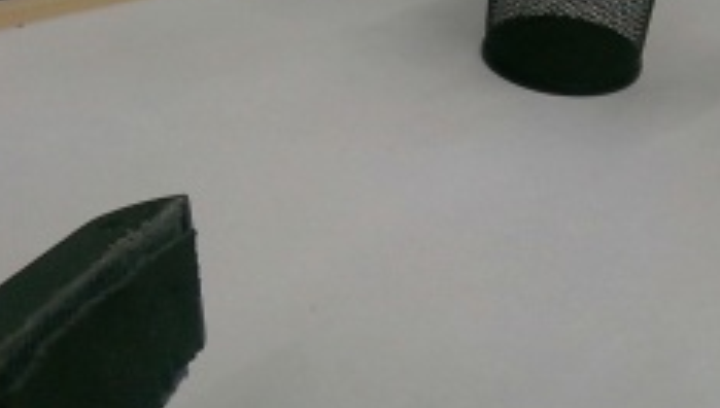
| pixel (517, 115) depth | 11.7 inches |
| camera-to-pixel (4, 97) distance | 12.2 inches |
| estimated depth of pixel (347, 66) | 13.1 inches |
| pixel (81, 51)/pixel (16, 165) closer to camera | pixel (16, 165) |
